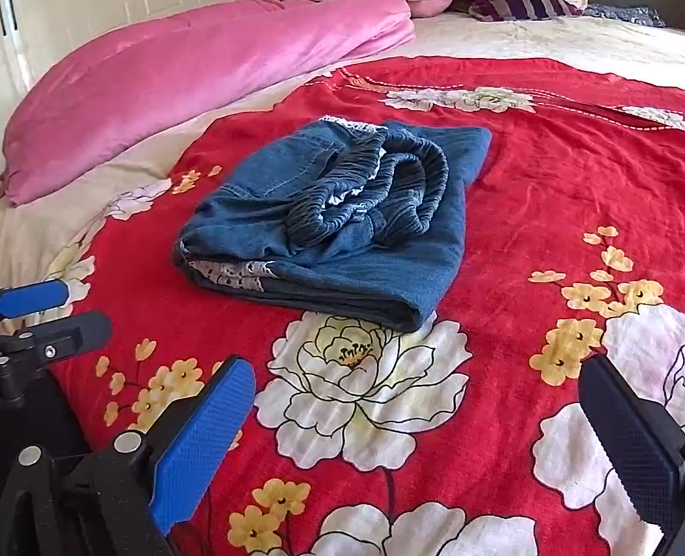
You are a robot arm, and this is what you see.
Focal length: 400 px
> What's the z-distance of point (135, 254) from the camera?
0.337 metres
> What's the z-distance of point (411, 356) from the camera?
0.203 metres
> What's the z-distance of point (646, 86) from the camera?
0.450 metres
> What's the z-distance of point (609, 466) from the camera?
0.133 metres
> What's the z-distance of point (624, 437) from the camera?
0.071 metres
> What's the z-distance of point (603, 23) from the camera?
1.014 metres
